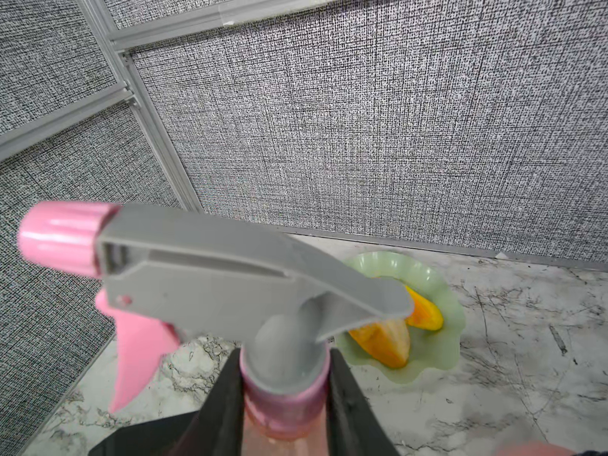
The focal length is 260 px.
- I need to know: is the spot at (549, 101) over 20 centimeters from the camera? Format: JSON
- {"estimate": true}
- Could you estimate how far the spot at (556, 211) is from the camera? (Unit: centimetres) Format: JSON
- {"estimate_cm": 48.1}
- Distance between the spot at (264, 213) and the spot at (428, 427) please
(Unit: centimetres) Format: JSON
- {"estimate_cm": 54.9}
